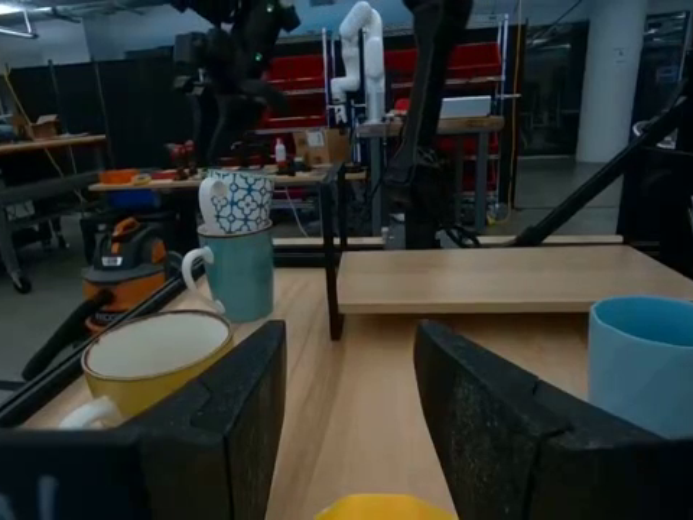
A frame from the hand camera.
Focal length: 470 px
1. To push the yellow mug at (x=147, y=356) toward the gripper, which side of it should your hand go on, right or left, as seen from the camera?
left
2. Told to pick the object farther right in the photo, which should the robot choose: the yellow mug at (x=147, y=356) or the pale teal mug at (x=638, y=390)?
the pale teal mug
